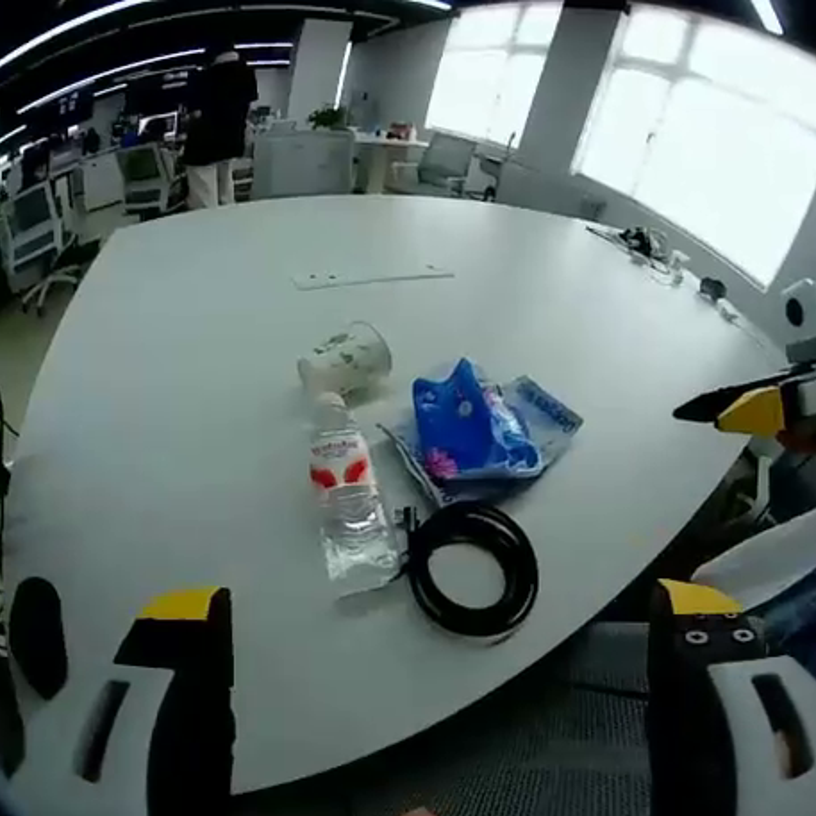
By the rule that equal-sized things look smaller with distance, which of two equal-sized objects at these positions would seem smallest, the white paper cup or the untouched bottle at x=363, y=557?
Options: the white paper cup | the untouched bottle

the white paper cup

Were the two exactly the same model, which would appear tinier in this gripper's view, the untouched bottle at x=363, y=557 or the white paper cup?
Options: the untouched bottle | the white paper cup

the white paper cup

